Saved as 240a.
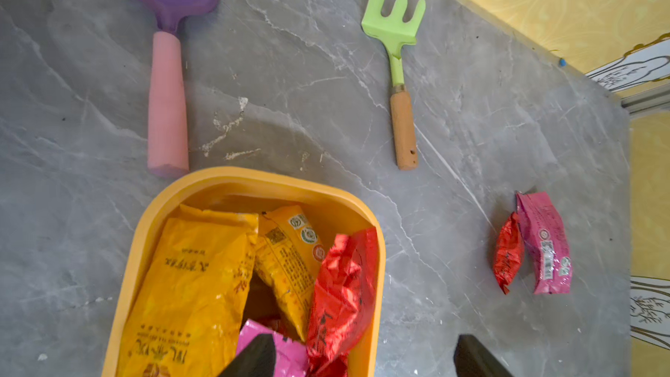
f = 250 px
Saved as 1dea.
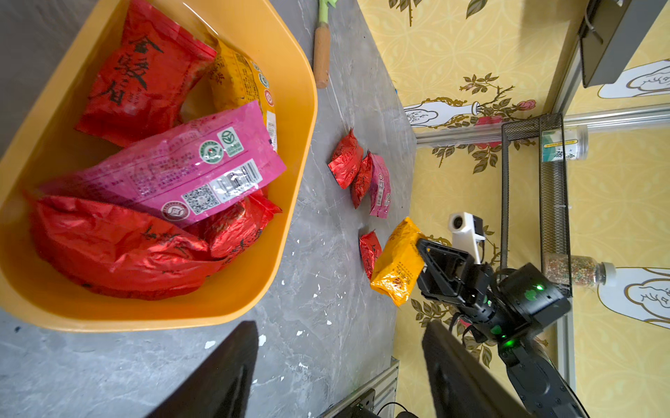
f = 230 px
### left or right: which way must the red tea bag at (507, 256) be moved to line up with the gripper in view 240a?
left

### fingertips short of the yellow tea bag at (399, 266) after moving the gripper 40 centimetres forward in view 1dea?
no

